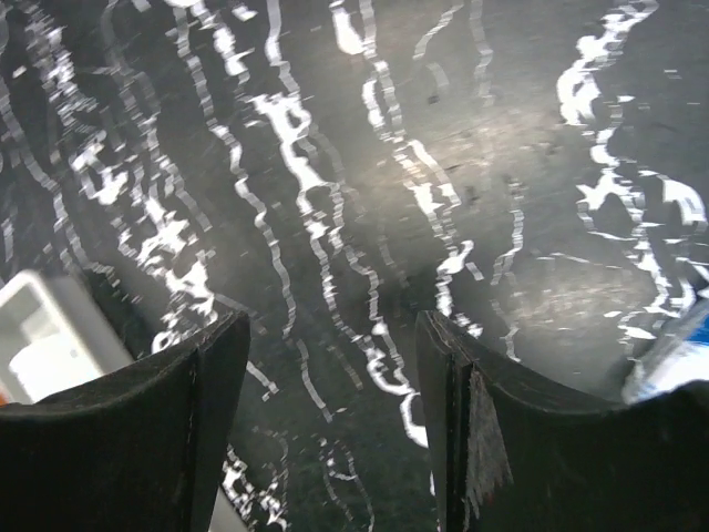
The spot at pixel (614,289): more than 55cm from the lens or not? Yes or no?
no
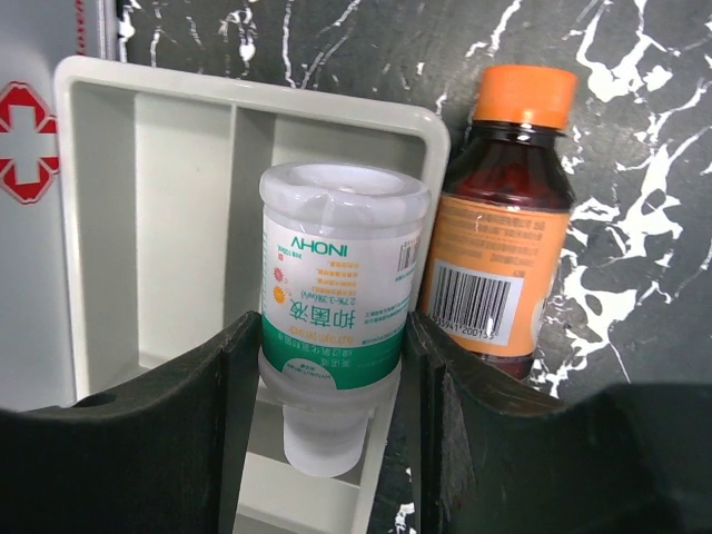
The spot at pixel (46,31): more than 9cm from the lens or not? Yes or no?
yes
